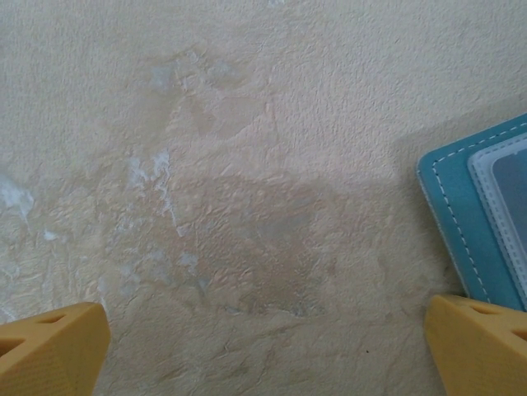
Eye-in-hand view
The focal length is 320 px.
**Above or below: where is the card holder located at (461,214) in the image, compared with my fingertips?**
Above.

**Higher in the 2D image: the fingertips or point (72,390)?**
The fingertips.

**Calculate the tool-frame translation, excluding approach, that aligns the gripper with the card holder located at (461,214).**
Right: 5.4 centimeters / up: 2.9 centimeters.

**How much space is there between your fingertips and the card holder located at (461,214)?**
About 6.2 centimeters.

